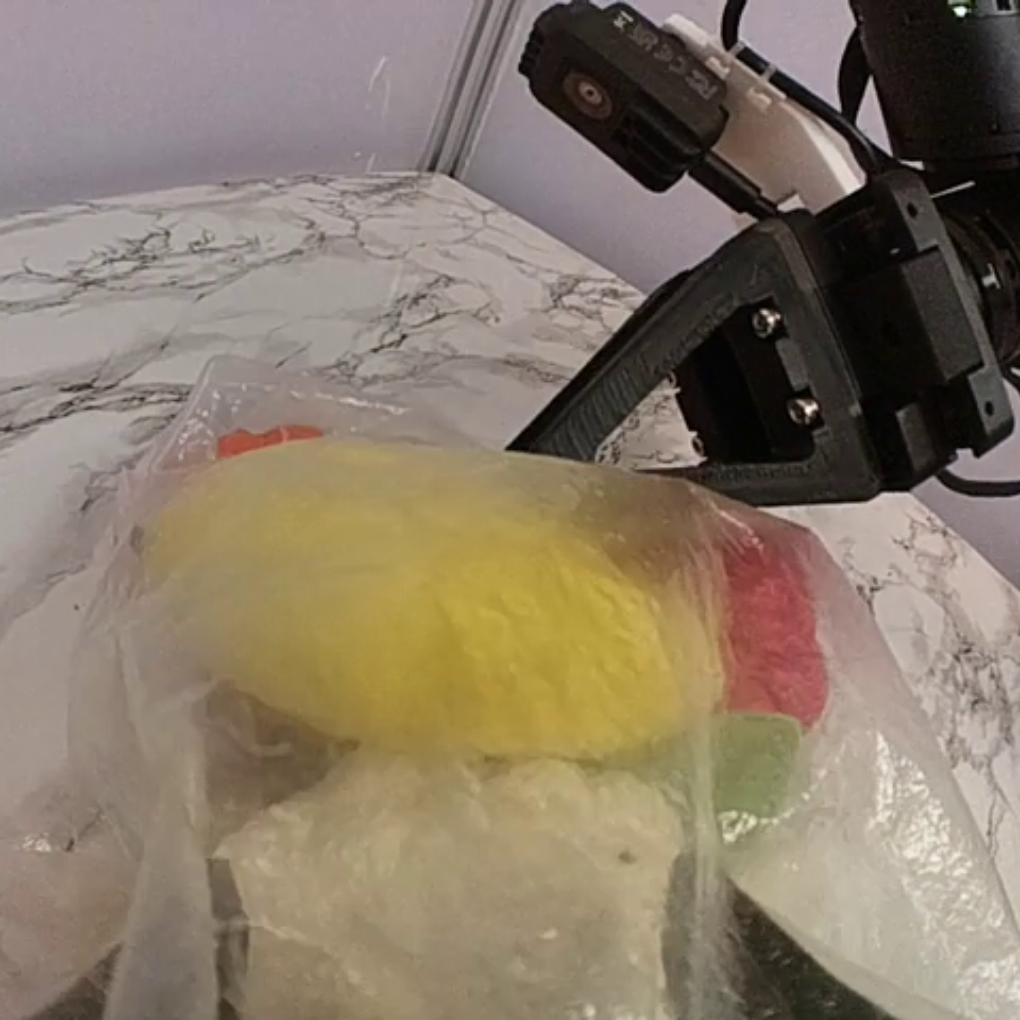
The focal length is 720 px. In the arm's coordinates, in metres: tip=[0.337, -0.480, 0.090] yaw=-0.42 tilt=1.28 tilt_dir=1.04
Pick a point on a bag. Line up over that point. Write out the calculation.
Bag: pixel (460, 732)
Going straight down, the gripper lands at: (348, 989)
Error right in the image ≈ 0.004 m
Error up in the image ≈ 0.033 m
Image right, in the arm's axes = (cos(yaw), sin(yaw)) = (cos(-0.42), sin(-0.42)) = (0.913, -0.408)
Image up, in the arm's axes = (-sin(yaw), cos(yaw)) = (0.408, 0.913)
Move = error right × image right + error up × image up = 0.004 × (0.913, -0.408) + 0.033 × (0.408, 0.913) = (0.017, 0.028) m
Target = tip + move = (0.337, -0.480) + (0.017, 0.028) = (0.354, -0.452) m
Distance to move = √(0.017² + 0.028²) = 0.033 m
Lined up before the move (within 0.02 m)? 0.033 ≥ 0.02, so no
